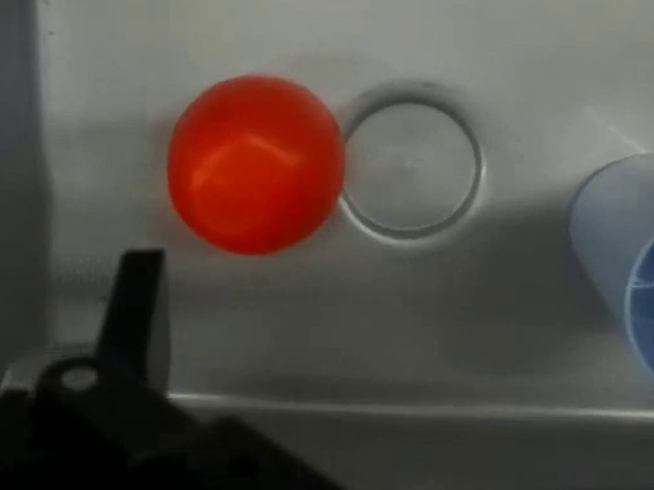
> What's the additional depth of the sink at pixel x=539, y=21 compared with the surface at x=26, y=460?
12.7 cm
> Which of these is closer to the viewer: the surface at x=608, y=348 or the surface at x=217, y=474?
the surface at x=217, y=474
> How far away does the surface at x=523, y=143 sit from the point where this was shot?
24.5 cm
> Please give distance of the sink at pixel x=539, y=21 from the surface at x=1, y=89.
13.9 cm
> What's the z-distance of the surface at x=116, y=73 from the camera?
25.1 cm
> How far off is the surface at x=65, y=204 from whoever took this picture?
26.1 cm
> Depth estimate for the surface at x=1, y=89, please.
23.6 cm
